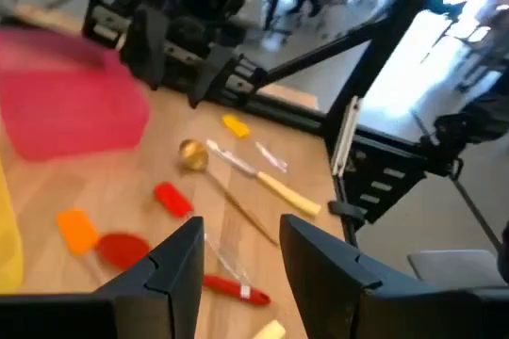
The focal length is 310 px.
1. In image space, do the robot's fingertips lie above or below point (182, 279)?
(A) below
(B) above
B
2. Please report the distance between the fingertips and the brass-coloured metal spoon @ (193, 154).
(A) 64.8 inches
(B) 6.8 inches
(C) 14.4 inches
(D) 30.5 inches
C
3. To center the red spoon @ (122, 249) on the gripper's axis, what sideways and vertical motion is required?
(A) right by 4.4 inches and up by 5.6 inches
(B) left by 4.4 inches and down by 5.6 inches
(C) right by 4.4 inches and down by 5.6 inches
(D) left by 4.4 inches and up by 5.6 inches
B
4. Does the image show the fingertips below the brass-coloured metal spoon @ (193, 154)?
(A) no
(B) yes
B
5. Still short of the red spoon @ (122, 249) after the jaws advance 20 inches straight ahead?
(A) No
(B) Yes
A
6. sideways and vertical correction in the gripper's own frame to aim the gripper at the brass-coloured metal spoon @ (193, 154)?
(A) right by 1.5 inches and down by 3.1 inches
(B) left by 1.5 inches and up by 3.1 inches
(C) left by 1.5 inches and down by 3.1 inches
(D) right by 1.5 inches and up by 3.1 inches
C
